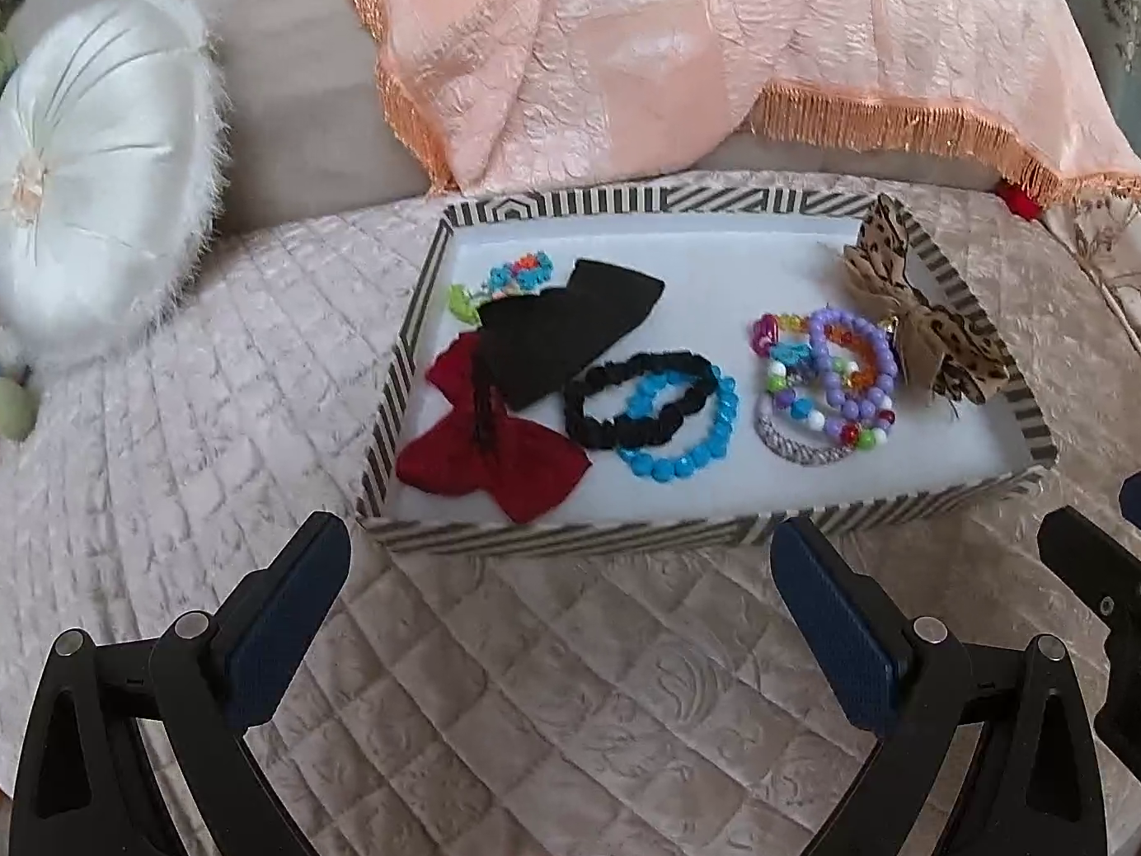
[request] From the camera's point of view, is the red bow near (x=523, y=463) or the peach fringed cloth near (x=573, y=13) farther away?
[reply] The peach fringed cloth
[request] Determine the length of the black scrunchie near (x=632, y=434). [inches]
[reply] About 2.7 inches
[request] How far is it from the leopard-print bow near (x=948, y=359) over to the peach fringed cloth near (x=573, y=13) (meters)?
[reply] About 0.350 meters
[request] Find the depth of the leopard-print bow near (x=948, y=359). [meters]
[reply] About 0.197 meters
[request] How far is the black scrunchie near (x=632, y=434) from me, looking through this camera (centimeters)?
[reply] About 22.3 centimeters
